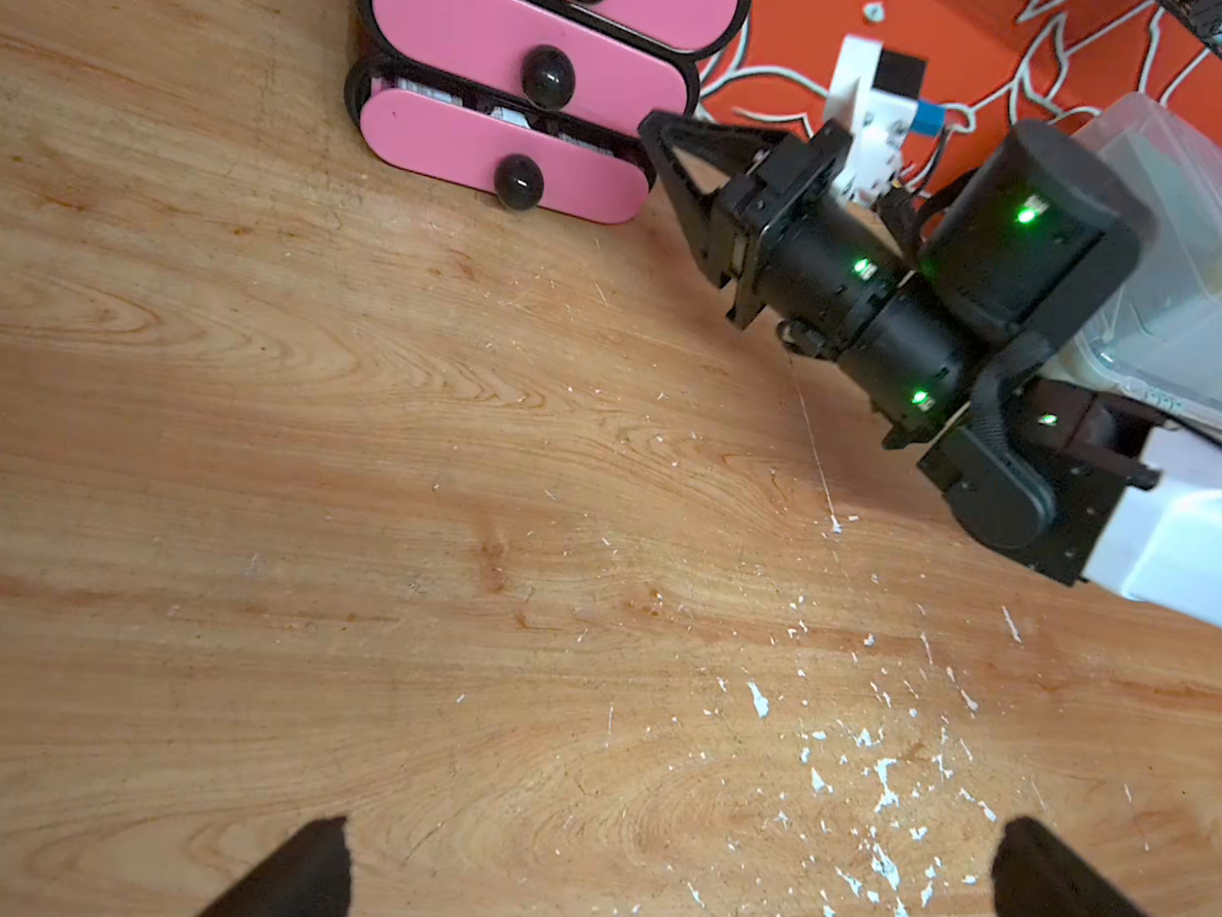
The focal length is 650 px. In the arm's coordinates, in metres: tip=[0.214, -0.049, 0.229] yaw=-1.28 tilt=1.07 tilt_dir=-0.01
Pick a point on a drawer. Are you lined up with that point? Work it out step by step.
Drawer: pixel (438, 17)
Spot straight below the gripper: (411, 871)
Error right in the picture ≈ -0.070 m, ignoring height (the point only appears right of the landing spot because of the viewpoint)
Error up in the picture ≈ 0.359 m
Picture right, in the arm's axes = (cos(yaw), sin(yaw)) = (cos(-1.28), sin(-1.28)) = (0.287, -0.958)
Picture up, in the arm's axes = (-sin(yaw), cos(yaw)) = (0.958, 0.287)
Move = error right * picture right + error up * picture up = -0.070 * (0.287, -0.958) + 0.359 * (0.958, 0.287) = (0.324, 0.170) m
Goal = tip + move = (0.214, -0.049) + (0.324, 0.170) = (0.538, 0.121) m
Distance to move = sqrt(0.324^2 + 0.170^2) = 0.366 m
Lined up (within 0.02 m)? 0.366 >= 0.02, so no
